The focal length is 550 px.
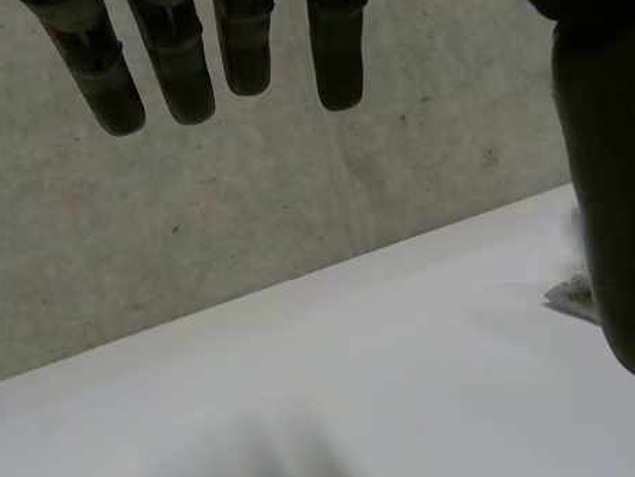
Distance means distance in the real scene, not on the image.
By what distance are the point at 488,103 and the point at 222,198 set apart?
1.233 ft

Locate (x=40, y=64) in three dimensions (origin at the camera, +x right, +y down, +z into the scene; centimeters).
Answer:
(-28.5, -17.9, 58.5)

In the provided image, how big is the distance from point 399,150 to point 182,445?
19.27 inches

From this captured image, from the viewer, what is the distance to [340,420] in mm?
288

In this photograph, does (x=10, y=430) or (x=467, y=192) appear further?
(x=467, y=192)

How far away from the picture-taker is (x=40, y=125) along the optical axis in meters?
0.59

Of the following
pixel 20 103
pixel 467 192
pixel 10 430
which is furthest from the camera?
pixel 467 192

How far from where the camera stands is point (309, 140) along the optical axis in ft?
2.19

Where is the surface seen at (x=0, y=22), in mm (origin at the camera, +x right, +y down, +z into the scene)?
(-317, -216, 573)

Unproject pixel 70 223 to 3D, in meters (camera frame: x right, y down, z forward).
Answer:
(-0.267, -0.015, 0.604)

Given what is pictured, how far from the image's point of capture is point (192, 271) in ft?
2.11

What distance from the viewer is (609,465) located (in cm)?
19.6

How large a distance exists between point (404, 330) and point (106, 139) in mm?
402

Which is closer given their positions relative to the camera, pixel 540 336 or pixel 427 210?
pixel 540 336

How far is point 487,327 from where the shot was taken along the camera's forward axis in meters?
0.35

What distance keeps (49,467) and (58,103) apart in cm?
40.1

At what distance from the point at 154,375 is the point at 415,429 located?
26.2 cm

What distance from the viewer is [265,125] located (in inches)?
25.62

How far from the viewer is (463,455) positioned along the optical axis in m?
0.23

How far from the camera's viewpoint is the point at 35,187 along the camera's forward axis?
23.33 inches

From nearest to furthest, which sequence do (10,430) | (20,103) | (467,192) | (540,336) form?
1. (540,336)
2. (10,430)
3. (20,103)
4. (467,192)

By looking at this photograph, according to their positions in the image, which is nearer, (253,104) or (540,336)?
(540,336)

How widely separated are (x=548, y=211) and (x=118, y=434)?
519 mm
